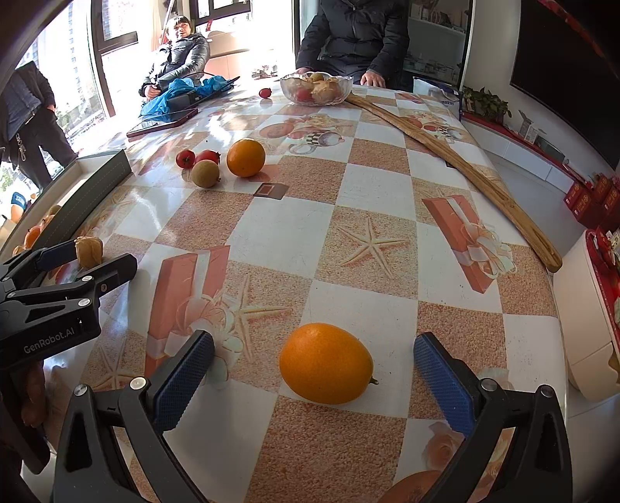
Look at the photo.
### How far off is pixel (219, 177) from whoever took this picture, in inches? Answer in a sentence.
From the viewpoint of this photo, pixel (219, 177) is 7.9 in away.

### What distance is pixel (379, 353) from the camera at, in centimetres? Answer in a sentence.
Looking through the camera, pixel (379, 353) is about 10.9 cm away.

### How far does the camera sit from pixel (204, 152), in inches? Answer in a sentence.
The depth of pixel (204, 152) is 7.6 in.

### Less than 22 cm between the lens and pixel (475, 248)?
yep

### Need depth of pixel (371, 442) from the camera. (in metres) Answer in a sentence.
Pixel (371, 442) has a depth from the camera of 0.082 m.

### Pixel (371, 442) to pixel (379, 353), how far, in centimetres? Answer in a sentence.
The distance of pixel (371, 442) from pixel (379, 353) is about 4.5 cm.

